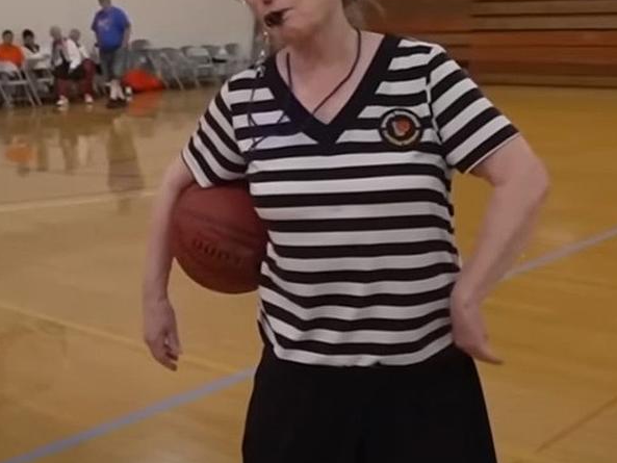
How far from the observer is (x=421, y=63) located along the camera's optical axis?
184 centimetres

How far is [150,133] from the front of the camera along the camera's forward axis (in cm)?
1192

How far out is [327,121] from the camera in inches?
72.6

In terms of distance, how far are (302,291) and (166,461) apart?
171 centimetres

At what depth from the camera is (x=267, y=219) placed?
193 centimetres

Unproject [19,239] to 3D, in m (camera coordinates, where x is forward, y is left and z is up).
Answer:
(6.78, 1.82, -0.05)

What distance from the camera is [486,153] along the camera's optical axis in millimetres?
1811

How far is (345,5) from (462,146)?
1.20ft

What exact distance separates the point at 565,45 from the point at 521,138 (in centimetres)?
1456

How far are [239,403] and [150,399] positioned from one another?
13.7 inches

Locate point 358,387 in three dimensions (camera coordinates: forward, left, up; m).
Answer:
(1.93, -0.09, -0.28)

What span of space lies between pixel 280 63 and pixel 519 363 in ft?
8.01

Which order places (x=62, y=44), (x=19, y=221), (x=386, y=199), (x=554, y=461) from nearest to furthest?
(x=386, y=199)
(x=554, y=461)
(x=19, y=221)
(x=62, y=44)

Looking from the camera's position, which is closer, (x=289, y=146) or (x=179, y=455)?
(x=289, y=146)

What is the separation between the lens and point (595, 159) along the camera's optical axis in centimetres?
869

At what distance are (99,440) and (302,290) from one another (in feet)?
6.43

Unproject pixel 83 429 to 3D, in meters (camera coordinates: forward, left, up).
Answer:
(3.76, 0.78, -0.69)

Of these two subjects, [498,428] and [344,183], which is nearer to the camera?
[344,183]

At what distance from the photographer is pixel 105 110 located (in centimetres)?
1515

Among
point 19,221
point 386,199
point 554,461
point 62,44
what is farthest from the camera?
point 62,44

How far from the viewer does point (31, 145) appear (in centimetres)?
1163

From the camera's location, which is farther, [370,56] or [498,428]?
[498,428]

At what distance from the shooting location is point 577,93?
580 inches
